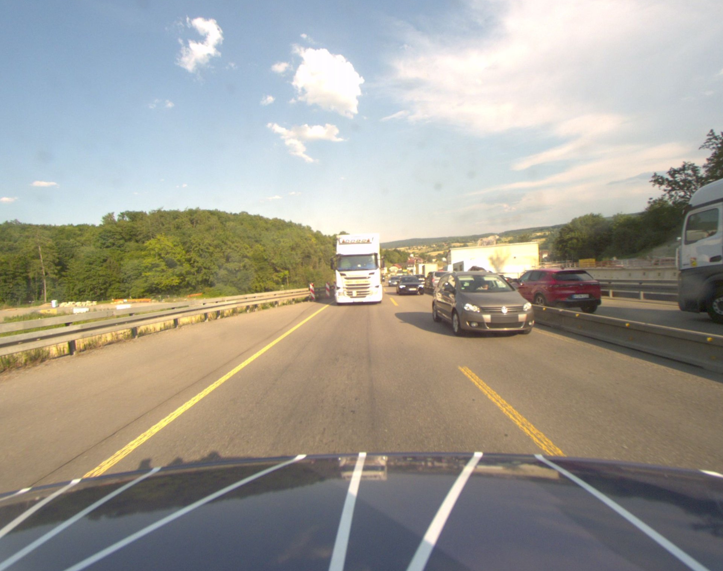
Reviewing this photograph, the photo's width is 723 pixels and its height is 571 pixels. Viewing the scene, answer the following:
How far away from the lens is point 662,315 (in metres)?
11.1

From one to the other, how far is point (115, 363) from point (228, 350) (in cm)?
221

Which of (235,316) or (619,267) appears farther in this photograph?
(619,267)

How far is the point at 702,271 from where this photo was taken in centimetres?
891

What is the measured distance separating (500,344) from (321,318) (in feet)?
25.2

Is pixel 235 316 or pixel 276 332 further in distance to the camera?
pixel 235 316

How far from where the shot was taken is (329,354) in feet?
24.0

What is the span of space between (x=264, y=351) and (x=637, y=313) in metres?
12.4

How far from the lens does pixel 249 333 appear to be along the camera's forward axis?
1042 centimetres

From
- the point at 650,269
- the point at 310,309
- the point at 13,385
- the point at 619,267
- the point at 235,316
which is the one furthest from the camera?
the point at 619,267

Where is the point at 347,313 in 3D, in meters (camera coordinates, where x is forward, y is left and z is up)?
(15.46, 0.68, -1.24)

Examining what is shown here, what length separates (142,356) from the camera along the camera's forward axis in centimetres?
772

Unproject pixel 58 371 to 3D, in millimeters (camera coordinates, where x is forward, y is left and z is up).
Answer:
(6697, 5897, -1659)

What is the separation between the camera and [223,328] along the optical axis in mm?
11915

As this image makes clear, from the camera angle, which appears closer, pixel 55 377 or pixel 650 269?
pixel 55 377

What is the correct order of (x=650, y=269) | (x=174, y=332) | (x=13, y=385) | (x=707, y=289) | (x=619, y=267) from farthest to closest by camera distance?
(x=619, y=267) > (x=650, y=269) > (x=174, y=332) > (x=707, y=289) > (x=13, y=385)

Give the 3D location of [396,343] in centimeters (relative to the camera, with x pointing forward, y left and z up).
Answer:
(820, -82, -139)

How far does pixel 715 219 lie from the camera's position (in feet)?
28.5

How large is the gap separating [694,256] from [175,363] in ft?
42.7

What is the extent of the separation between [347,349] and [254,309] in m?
11.9

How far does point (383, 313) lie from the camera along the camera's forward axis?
14.7 m

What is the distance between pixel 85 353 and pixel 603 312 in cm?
1468

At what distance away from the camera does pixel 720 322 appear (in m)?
8.54
